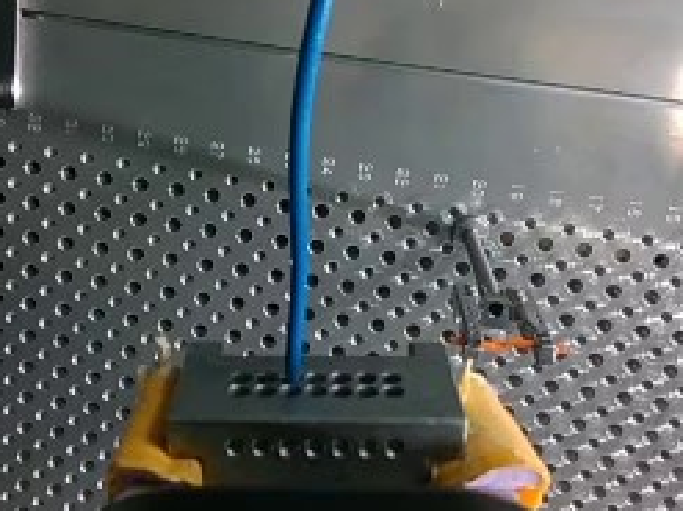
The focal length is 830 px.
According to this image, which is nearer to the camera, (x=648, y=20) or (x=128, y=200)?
(x=648, y=20)

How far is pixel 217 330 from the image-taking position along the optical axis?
1.546ft

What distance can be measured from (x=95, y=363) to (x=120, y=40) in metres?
0.184

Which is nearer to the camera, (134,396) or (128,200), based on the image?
(128,200)

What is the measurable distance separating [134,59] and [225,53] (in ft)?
0.158

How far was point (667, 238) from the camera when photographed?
443 mm

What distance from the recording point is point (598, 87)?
42.4cm

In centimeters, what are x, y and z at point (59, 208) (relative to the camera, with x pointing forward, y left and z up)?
(45.7, 15.6, 2.6)

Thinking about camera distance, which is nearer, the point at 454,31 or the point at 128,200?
the point at 454,31

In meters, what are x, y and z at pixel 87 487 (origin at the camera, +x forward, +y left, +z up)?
(0.505, 0.157, -0.143)

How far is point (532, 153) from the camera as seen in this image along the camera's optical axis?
0.434 m

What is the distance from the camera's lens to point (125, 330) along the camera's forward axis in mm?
474

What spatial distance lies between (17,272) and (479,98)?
27.3 centimetres

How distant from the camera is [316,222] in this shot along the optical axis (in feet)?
1.480

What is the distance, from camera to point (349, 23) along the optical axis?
421mm

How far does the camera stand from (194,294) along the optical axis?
466 millimetres

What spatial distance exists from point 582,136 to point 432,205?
3.23 inches

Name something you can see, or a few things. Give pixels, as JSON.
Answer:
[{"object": "grey connector", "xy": [319, 410]}]
